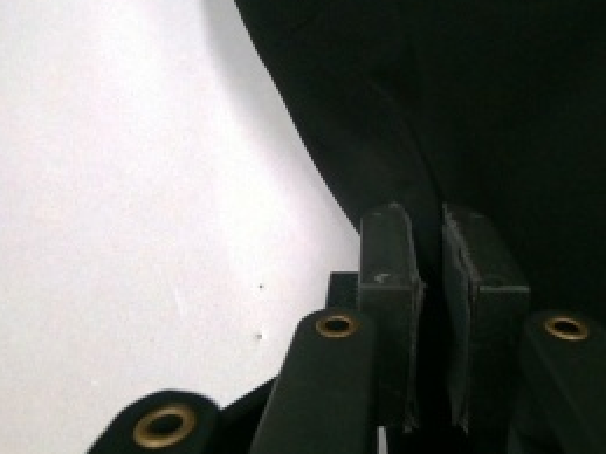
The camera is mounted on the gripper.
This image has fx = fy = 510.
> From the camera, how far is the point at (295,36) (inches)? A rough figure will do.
Roughly 4 inches.
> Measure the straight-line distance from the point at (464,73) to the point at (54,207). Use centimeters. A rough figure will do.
Roughly 10 centimeters.
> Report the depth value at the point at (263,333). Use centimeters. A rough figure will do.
Roughly 11 centimeters.
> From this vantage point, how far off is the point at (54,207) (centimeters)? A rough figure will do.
Roughly 13 centimeters.
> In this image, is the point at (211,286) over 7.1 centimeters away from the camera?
Yes.
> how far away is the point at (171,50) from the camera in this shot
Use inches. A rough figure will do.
Roughly 6 inches.
